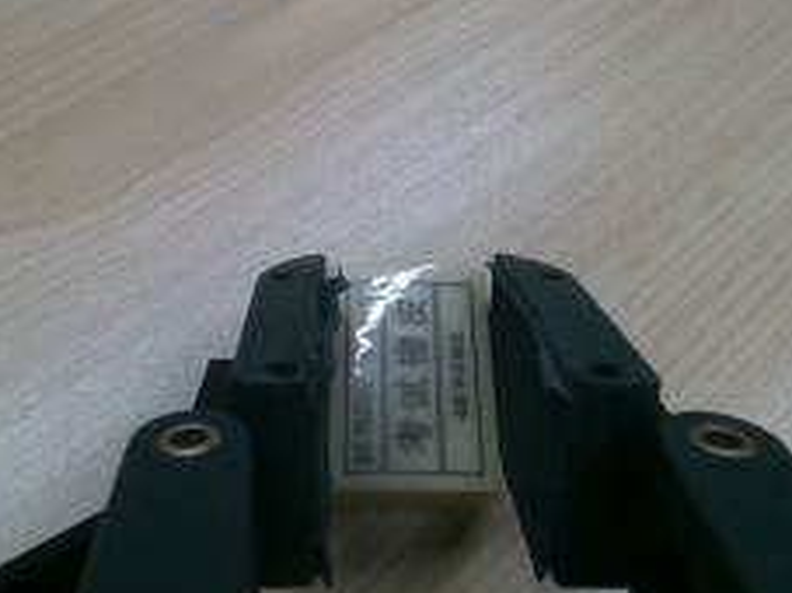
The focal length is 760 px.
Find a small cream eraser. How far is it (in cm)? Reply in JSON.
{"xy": [413, 451], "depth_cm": 8.8}
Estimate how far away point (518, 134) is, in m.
0.136
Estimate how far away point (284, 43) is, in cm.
14.5
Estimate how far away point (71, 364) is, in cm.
11.3
